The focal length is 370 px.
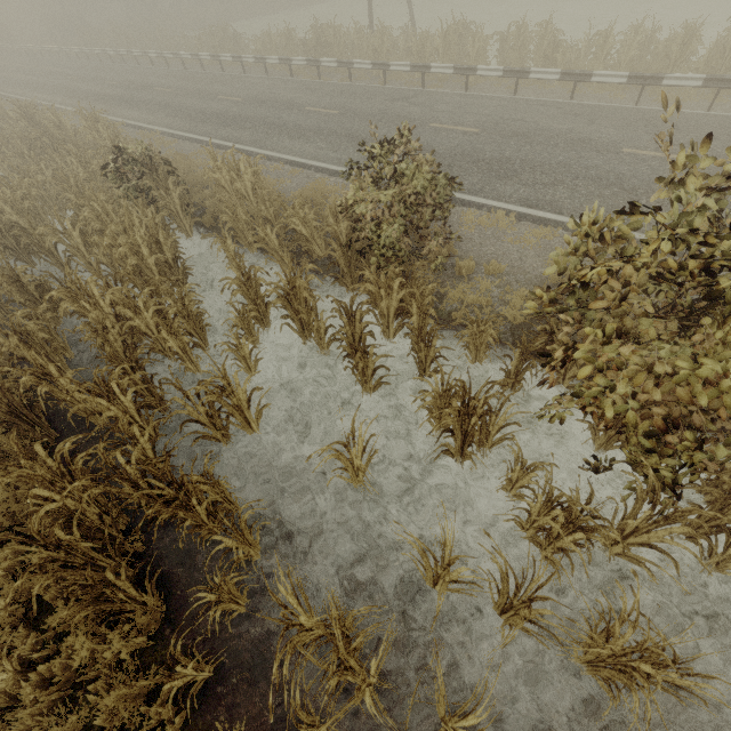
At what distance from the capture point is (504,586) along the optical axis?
351 centimetres

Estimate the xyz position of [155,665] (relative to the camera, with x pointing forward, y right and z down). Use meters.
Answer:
(4.21, -2.42, 3.46)

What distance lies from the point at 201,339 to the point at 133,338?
4.75ft

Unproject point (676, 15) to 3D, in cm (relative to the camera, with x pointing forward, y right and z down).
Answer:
(2116, 1802, -2026)

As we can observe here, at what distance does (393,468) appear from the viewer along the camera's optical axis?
555cm

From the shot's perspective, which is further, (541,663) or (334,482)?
(334,482)

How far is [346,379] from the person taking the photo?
6.73 meters

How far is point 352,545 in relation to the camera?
16.1 feet

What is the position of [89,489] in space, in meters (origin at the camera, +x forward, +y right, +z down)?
(4.70, -3.54, 1.59)

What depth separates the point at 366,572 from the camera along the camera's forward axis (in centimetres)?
467

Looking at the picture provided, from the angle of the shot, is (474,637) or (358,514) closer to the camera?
(474,637)

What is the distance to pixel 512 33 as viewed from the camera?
14.5 metres

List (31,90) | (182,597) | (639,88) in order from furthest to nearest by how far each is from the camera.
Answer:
(31,90)
(639,88)
(182,597)

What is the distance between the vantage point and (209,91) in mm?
18391

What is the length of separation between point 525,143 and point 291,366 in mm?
9502

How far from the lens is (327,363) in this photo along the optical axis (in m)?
7.02

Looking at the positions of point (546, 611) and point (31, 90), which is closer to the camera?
point (546, 611)

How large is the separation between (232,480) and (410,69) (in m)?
17.3

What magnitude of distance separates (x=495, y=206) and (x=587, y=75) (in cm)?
751

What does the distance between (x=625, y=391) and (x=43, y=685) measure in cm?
708

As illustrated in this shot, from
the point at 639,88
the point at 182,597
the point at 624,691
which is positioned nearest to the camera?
the point at 624,691
